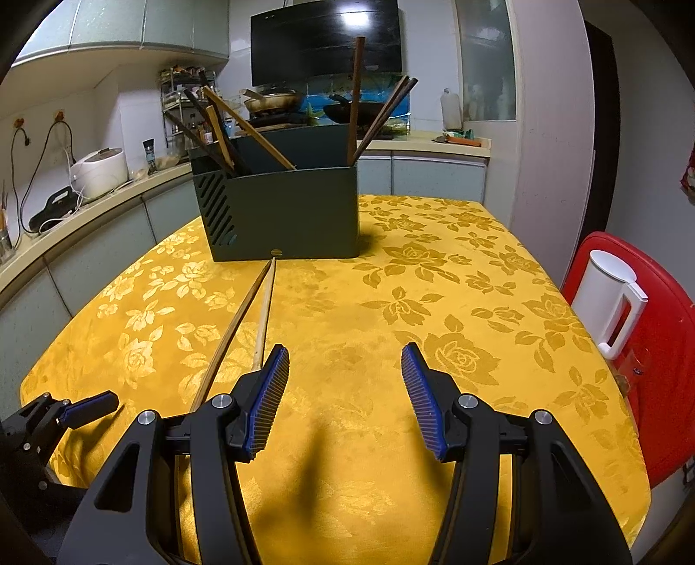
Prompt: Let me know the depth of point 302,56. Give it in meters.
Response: 1.040 m

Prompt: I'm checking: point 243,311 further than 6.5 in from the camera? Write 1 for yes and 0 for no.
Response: 1

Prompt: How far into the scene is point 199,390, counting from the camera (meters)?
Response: 0.170 m

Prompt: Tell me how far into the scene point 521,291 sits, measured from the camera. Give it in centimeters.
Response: 25.6 cm

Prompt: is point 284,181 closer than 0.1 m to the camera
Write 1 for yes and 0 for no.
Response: 0

